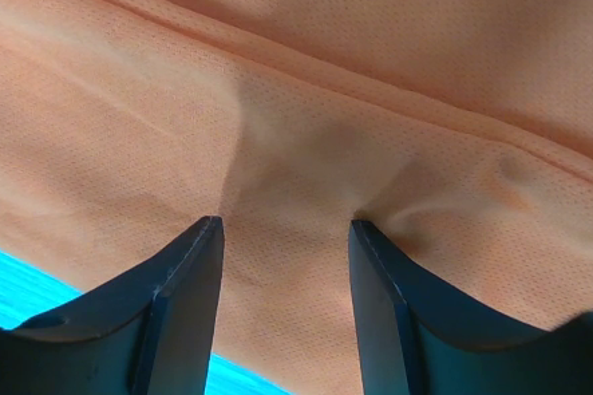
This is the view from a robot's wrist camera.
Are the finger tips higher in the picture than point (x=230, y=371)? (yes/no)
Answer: Yes
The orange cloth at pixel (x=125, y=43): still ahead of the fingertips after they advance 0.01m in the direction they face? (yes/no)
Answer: Yes
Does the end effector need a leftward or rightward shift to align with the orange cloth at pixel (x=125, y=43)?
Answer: left
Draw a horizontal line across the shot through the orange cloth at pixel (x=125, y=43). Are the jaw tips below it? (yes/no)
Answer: Yes
